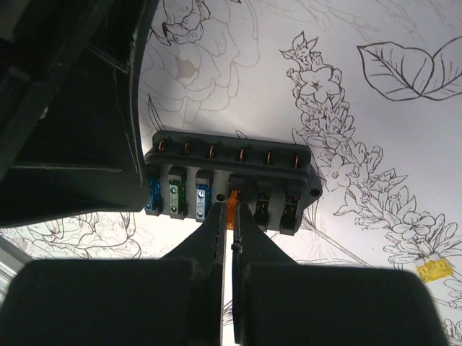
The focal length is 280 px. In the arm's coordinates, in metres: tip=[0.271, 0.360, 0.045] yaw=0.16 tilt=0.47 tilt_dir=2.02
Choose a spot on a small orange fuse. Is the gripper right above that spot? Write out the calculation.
Small orange fuse: at (232, 202)
Where the gripper would land: (225, 199)
Offset right in the image ≈ 0.005 m
Offset up in the image ≈ 0.004 m
Image right, in the arm's axes = (cos(yaw), sin(yaw)) = (cos(0.16), sin(0.16)) = (0.987, 0.159)
Image up, in the arm's axes = (-sin(yaw), cos(yaw)) = (-0.159, 0.987)
Move = offset right × image right + offset up × image up = 0.005 × (0.987, 0.159) + 0.004 × (-0.159, 0.987) = (0.004, 0.005) m
Goal = tip + move = (0.271, 0.360) + (0.004, 0.005) = (0.275, 0.365) m
Distance to move = √(0.004² + 0.005²) = 0.006 m
Lined up (within 0.02 m)? 0.006 < 0.02, so yes
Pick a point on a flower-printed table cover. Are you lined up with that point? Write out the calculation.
Flower-printed table cover: at (354, 79)
Where the gripper would land: (225, 199)
Offset right in the image ≈ 0.064 m
Offset up in the image ≈ 0.062 m
Image right, in the arm's axes = (cos(yaw), sin(yaw)) = (cos(0.16), sin(0.16)) = (0.987, 0.159)
Image up, in the arm's axes = (-sin(yaw), cos(yaw)) = (-0.159, 0.987)
Move = offset right × image right + offset up × image up = 0.064 × (0.987, 0.159) + 0.062 × (-0.159, 0.987) = (0.053, 0.071) m
Goal = tip + move = (0.271, 0.360) + (0.053, 0.071) = (0.324, 0.431) m
Distance to move = √(0.053² + 0.071²) = 0.089 m
Lined up (within 0.02 m)? 0.089 ≥ 0.02, so no
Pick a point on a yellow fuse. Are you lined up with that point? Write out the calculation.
Yellow fuse: at (437, 268)
Where the gripper would land: (225, 199)
Offset right in the image ≈ 0.135 m
Offset up in the image ≈ -0.055 m
Image right, in the arm's axes = (cos(yaw), sin(yaw)) = (cos(0.16), sin(0.16)) = (0.987, 0.159)
Image up, in the arm's axes = (-sin(yaw), cos(yaw)) = (-0.159, 0.987)
Move = offset right × image right + offset up × image up = 0.135 × (0.987, 0.159) + (-0.055) × (-0.159, 0.987) = (0.142, -0.033) m
Goal = tip + move = (0.271, 0.360) + (0.142, -0.033) = (0.413, 0.327) m
Distance to move = √(0.142² + (-0.033)²) = 0.146 m
Lined up (within 0.02 m)? 0.146 ≥ 0.02, so no
